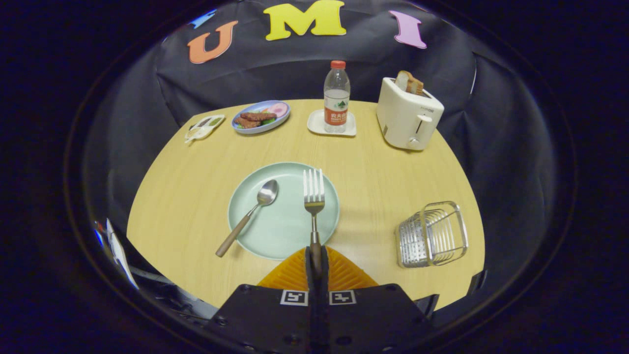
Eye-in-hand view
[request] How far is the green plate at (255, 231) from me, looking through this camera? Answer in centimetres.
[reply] Approximately 26.3 centimeters
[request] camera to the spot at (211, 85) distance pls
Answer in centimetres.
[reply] Approximately 52.2 centimeters
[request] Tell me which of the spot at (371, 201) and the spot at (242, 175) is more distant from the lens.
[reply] The spot at (242, 175)
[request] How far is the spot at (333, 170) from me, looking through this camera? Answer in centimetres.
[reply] Approximately 34.9 centimeters
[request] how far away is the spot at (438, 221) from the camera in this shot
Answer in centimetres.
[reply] Approximately 24.7 centimeters
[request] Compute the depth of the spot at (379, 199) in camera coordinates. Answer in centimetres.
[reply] Approximately 29.9 centimeters
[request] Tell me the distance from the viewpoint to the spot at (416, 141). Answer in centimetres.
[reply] Approximately 33.1 centimeters
